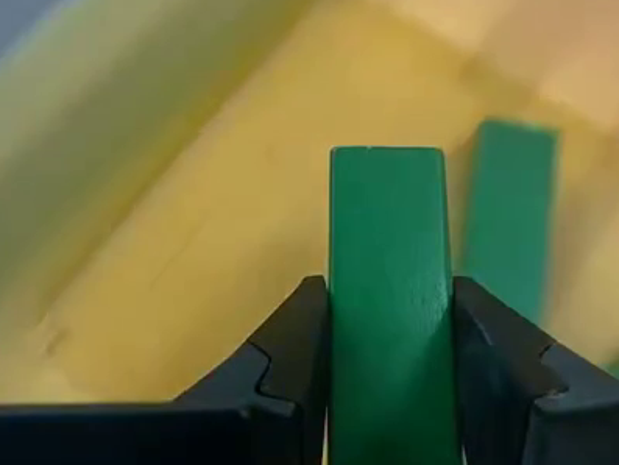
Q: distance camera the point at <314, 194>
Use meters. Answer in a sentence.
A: From the viewpoint of this photo, the point at <314, 194> is 0.161 meters away.
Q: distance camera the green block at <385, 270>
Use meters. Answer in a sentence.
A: From the viewpoint of this photo, the green block at <385, 270> is 0.095 meters away.
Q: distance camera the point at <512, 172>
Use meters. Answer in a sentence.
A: From the viewpoint of this photo, the point at <512, 172> is 0.143 meters away.
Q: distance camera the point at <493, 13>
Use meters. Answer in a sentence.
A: From the viewpoint of this photo, the point at <493, 13> is 0.174 meters away.
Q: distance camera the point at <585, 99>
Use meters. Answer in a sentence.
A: From the viewpoint of this photo, the point at <585, 99> is 0.163 meters away.
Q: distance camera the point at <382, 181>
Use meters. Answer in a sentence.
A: From the viewpoint of this photo, the point at <382, 181> is 0.100 meters away.
